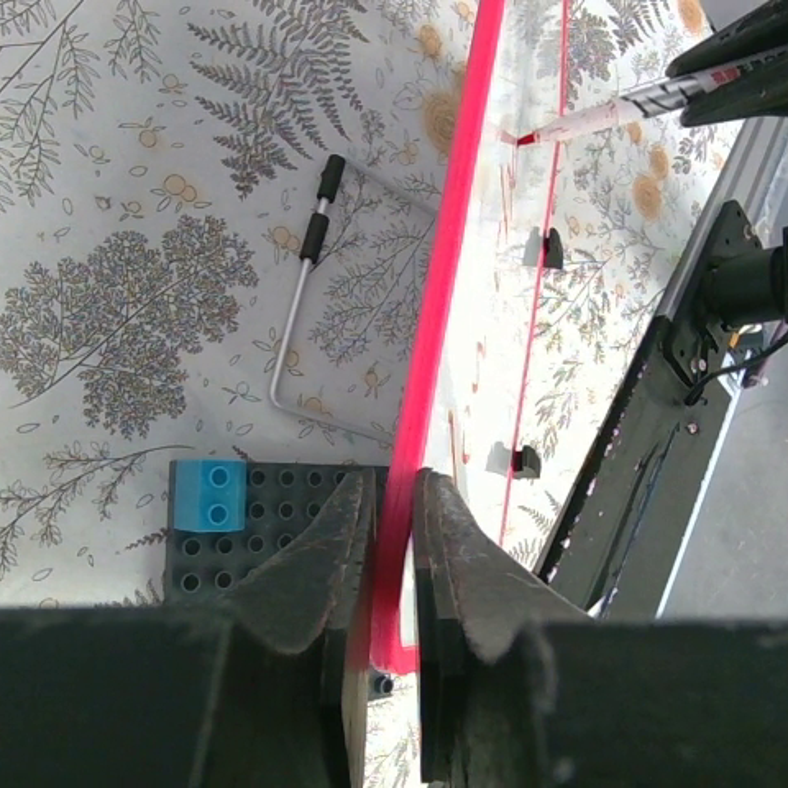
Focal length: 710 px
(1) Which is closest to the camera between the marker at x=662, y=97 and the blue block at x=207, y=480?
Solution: the marker
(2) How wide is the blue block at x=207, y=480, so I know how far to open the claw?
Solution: 1.4 in
